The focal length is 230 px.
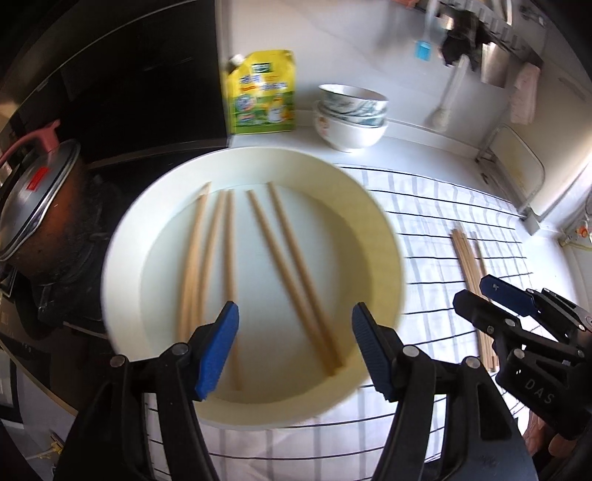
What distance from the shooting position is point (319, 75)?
1.139ft

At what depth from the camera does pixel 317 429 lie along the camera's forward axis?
6.75 inches

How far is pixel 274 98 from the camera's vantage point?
368 mm

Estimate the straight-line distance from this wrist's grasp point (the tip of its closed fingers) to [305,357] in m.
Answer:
0.090

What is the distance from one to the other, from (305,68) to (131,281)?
449 mm

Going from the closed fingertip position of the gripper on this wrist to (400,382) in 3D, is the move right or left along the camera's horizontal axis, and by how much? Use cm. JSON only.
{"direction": "right", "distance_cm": 3.6}

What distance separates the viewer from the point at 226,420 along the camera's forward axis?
11.8cm

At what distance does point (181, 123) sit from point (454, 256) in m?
0.526

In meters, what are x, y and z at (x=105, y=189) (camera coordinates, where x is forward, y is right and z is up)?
(0.248, -0.293, 0.091)

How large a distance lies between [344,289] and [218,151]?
21.8 cm

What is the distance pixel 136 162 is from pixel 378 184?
18.58 inches

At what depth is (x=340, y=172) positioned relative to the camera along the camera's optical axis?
0.244 metres

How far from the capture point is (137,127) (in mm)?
322

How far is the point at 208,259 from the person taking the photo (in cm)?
23.2

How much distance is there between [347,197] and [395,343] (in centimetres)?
20.2

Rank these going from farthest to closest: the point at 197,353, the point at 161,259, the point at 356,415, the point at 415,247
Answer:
the point at 415,247 > the point at 161,259 > the point at 356,415 > the point at 197,353

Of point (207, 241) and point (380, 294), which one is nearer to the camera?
point (380, 294)

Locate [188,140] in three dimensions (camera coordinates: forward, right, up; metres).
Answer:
(0.375, -0.211, 0.213)

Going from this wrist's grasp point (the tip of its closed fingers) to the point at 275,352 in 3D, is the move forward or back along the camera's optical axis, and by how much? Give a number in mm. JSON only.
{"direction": "forward", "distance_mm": 62}

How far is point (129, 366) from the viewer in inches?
2.34

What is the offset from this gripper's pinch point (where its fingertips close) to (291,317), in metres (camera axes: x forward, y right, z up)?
(0.081, -0.004, -0.032)

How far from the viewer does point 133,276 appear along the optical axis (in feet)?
0.663

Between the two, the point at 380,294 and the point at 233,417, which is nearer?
the point at 233,417

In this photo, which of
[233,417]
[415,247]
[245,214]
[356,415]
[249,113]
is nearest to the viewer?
[233,417]

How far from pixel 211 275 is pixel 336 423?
20.3cm

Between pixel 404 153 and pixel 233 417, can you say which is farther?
pixel 404 153

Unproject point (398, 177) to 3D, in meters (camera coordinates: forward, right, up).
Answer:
(0.342, 0.174, 0.120)
